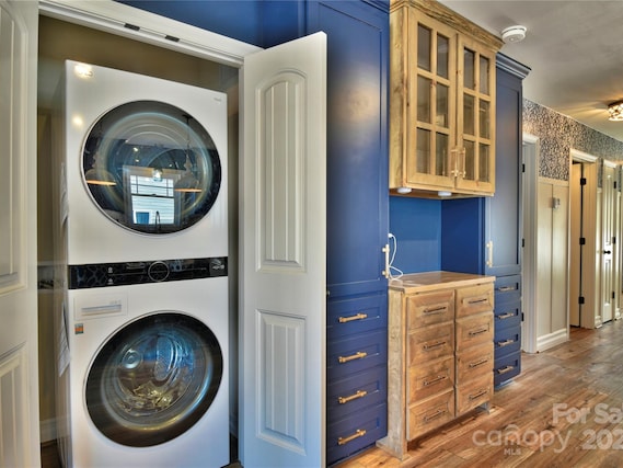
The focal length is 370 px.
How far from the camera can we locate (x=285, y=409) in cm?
164

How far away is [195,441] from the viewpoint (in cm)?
163

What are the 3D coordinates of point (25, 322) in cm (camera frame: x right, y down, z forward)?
(-89, 28, 116)

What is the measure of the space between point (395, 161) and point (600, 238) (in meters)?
4.16

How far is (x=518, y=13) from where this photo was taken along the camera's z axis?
224cm

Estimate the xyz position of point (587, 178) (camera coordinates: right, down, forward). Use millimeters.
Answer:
(3471, -702, 4608)

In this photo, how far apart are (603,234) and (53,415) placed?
583cm

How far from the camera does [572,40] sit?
254 cm

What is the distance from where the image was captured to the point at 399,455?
6.26 ft

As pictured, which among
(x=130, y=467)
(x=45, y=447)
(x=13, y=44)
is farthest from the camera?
(x=45, y=447)

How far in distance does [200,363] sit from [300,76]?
1318 mm

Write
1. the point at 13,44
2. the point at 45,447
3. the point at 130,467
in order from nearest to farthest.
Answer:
the point at 13,44 → the point at 130,467 → the point at 45,447

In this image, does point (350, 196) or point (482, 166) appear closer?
point (350, 196)

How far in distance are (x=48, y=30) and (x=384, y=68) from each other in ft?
5.42

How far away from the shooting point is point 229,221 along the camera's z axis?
2.06 metres

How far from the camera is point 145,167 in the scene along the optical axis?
4.94 feet

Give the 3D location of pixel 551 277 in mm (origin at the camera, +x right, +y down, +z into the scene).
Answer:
(2517, 460, 3849)

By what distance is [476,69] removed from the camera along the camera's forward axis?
2.34 metres

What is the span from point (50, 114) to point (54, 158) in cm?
24

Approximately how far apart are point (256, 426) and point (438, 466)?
37.0 inches

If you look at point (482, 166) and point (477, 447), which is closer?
point (477, 447)

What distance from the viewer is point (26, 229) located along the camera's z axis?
3.88 feet
